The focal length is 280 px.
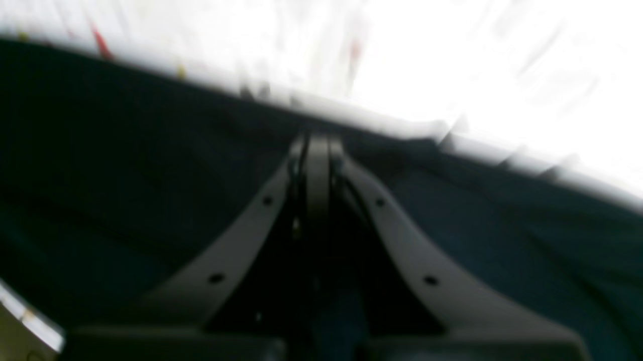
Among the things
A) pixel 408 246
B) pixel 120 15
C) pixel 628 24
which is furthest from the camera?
pixel 120 15

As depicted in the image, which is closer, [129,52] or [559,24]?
[559,24]

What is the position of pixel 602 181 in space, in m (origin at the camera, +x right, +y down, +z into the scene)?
(0.125, 0.000, 0.121)

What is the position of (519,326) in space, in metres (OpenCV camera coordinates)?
(0.035, 0.025, 0.048)

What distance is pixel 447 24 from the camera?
0.409 feet

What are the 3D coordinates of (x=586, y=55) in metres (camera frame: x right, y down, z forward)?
(0.114, -0.054, 0.117)

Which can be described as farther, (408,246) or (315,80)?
(315,80)

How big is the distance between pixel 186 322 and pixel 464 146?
0.125 metres

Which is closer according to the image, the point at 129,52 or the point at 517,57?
the point at 517,57

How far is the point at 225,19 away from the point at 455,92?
120mm

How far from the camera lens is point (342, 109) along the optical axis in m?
0.136

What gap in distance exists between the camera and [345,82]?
135mm

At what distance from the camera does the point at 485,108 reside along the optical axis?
126 millimetres

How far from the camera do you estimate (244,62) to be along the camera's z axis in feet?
0.469

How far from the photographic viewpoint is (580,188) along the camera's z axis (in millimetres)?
119

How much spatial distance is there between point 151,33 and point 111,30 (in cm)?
2.6

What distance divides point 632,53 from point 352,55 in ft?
0.390

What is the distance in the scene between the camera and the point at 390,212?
0.080 m

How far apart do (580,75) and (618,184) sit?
51 millimetres

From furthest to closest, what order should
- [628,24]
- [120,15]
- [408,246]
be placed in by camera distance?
[120,15] > [628,24] > [408,246]

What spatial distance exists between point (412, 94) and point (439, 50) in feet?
0.073

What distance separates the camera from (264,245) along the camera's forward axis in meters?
0.070

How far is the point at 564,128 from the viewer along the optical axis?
0.121 m
